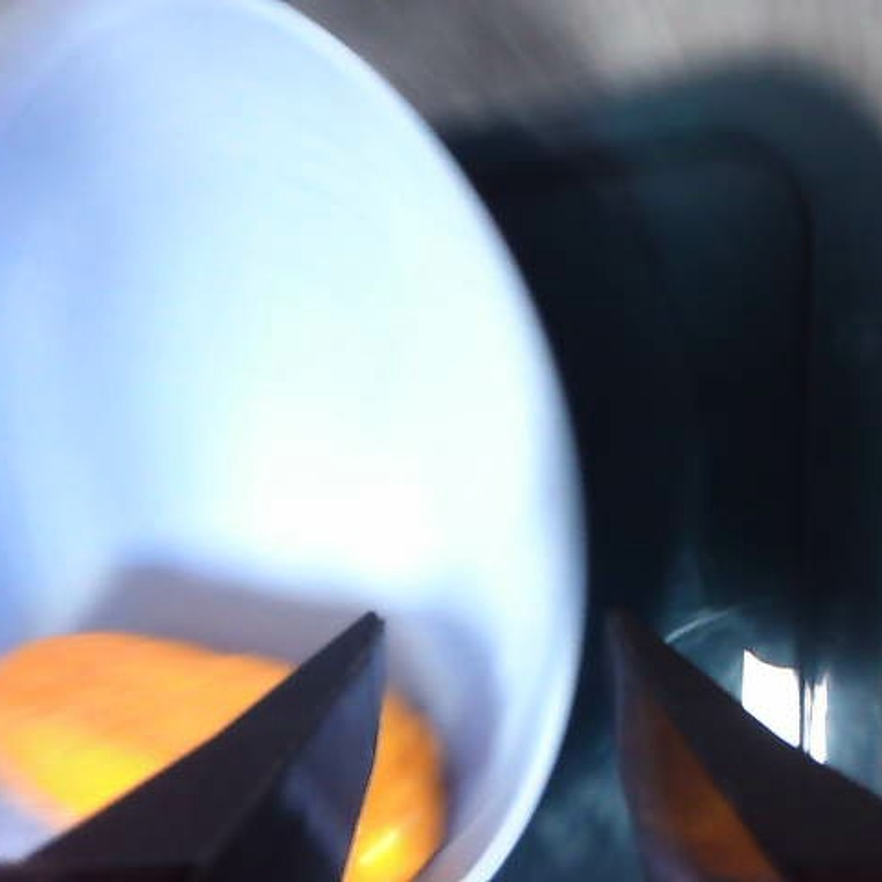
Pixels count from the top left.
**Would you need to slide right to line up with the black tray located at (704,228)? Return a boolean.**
True

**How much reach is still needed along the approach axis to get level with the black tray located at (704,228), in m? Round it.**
Approx. 0.03 m

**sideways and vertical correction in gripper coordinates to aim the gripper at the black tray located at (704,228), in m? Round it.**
0.03 m right, 0.06 m up

